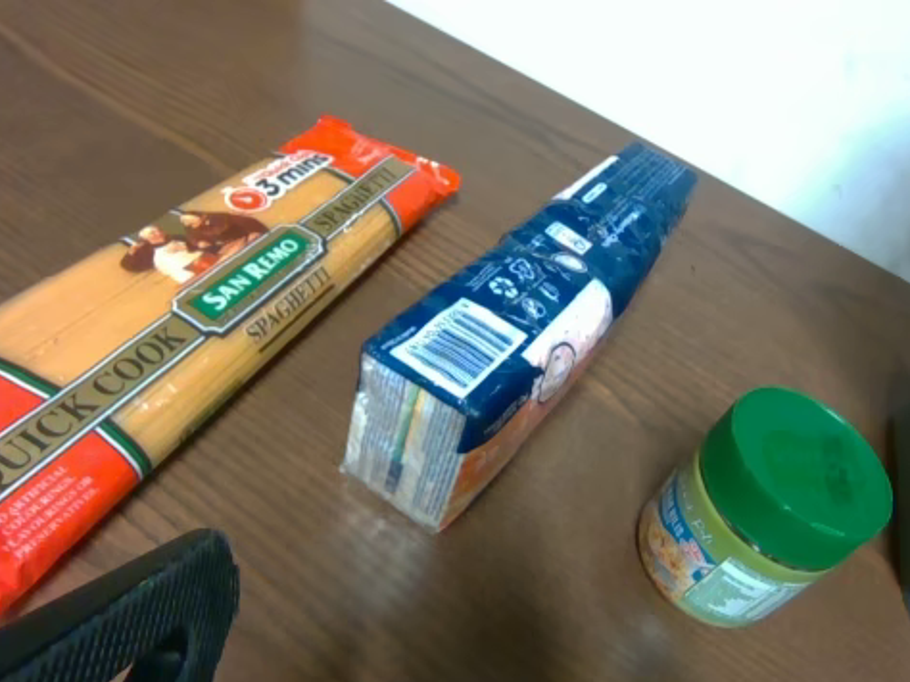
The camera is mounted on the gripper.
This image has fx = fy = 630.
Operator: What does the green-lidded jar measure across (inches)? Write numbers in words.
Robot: two inches
